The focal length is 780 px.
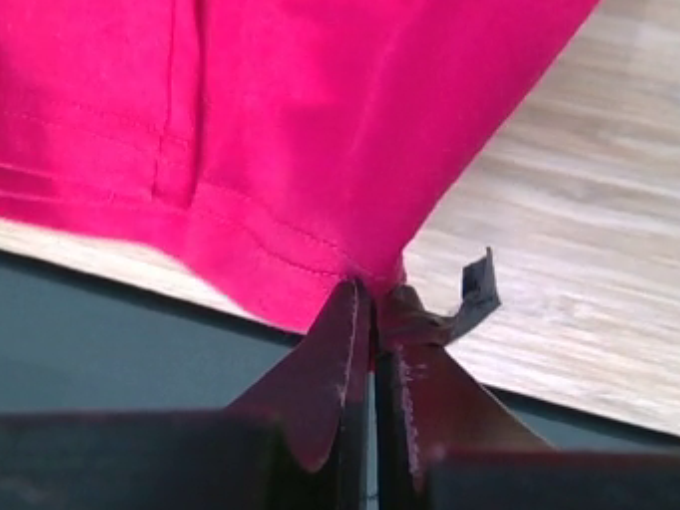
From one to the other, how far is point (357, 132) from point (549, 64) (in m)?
0.047

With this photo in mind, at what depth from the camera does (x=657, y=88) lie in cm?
17.1

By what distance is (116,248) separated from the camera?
24.3 centimetres

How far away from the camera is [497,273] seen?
205 millimetres

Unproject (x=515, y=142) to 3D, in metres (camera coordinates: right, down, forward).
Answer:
(0.043, -0.028, 0.188)

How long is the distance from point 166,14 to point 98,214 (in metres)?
0.063

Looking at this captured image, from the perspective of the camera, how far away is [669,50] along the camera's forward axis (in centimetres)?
16.7

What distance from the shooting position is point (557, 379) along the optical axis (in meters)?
0.214

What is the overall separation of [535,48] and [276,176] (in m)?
0.071

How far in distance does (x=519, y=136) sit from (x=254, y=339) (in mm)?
103

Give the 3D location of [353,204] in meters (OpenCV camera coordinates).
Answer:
(0.004, -0.012, 0.190)

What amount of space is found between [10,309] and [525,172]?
178 mm

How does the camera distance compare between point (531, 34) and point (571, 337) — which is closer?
point (531, 34)

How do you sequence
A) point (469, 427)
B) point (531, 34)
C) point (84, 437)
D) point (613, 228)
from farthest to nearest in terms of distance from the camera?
point (613, 228)
point (531, 34)
point (469, 427)
point (84, 437)

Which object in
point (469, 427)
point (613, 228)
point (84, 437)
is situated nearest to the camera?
point (84, 437)

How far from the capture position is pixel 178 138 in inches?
8.11

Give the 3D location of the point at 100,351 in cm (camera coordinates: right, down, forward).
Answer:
(-7.8, 3.1, 26.2)

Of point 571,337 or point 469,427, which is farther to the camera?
point 571,337

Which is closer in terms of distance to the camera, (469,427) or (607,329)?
(469,427)

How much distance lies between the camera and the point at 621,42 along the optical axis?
17.0cm

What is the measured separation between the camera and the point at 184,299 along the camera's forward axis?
247 mm

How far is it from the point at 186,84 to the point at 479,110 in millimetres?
75

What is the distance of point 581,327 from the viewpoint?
204 millimetres
